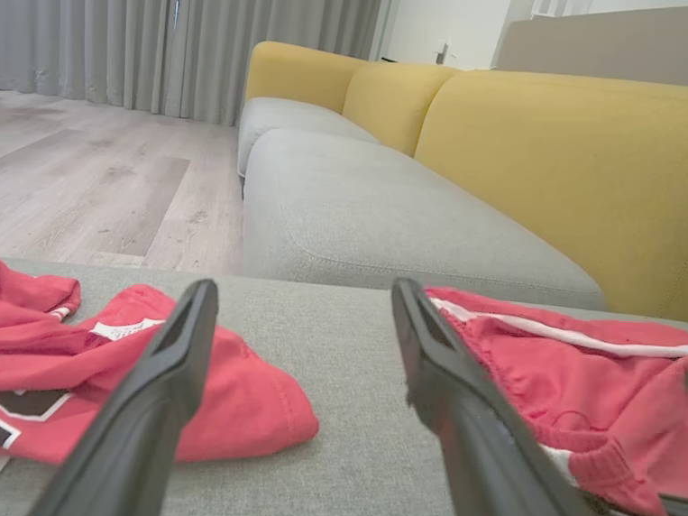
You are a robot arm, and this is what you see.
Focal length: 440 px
Q: Can you see whether the spot at pixel <672, 49> or the spot at pixel <34, 302> is farther from the camera?
A: the spot at pixel <672, 49>
Q: Can you see whether the spot at pixel <395, 407> or the spot at pixel <420, 220> is farther from the camera?
A: the spot at pixel <420, 220>
Q: Can you see whether the spot at pixel <326, 489> or the spot at pixel <353, 390> is farther from the camera?
A: the spot at pixel <353, 390>
Q: what is distance of the spot at pixel <252, 452> to the camera
A: 21.3 cm
